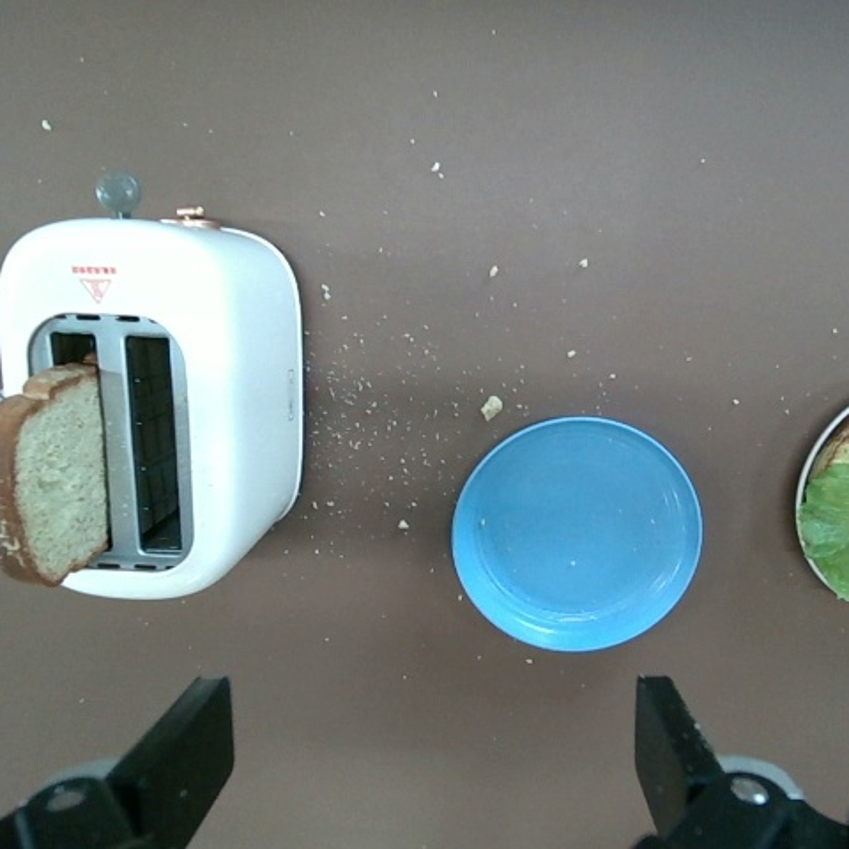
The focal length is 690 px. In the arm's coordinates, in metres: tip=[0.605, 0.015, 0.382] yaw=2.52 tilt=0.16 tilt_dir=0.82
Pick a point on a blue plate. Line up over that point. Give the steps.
Blue plate: at (577, 517)
Spot straight below the gripper: (476, 390)
Offset right in the image ≈ 0.080 m
Offset up in the image ≈ -0.105 m
Image right, in the arm's axes = (cos(yaw), sin(yaw)) = (cos(2.52), sin(2.52)) = (-0.813, 0.582)
Image up, in the arm's axes = (-sin(yaw), cos(yaw)) = (-0.582, -0.813)
Move = offset right · image right + offset up · image up = 0.080 · (-0.813, 0.582) + (-0.105) · (-0.582, -0.813) = (-0.004, 0.132) m
Goal = tip + move = (0.605, 0.015) + (-0.004, 0.132) = (0.601, 0.147) m
Length of the move = √((-0.004)² + 0.132²) = 0.132 m
Lined up before moving (within 0.02 m)? 0.132 ≥ 0.02, so no
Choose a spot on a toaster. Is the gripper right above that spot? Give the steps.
Toaster: at (184, 308)
Spot straight below the gripper: (476, 390)
Offset right in the image ≈ -0.151 m
Offset up in the image ≈ 0.079 m
Image right, in the arm's axes = (cos(yaw), sin(yaw)) = (cos(2.52), sin(2.52)) = (-0.813, 0.582)
Image up, in the arm's axes = (-sin(yaw), cos(yaw)) = (-0.582, -0.813)
Move = offset right · image right + offset up · image up = -0.151 · (-0.813, 0.582) + 0.079 · (-0.582, -0.813) = (0.077, -0.152) m
Goal = tip + move = (0.605, 0.015) + (0.077, -0.152) = (0.682, -0.137) m
Length of the move = √(0.077² + (-0.152)²) = 0.170 m
Lined up (within 0.02 m)? 0.170 ≥ 0.02, so no
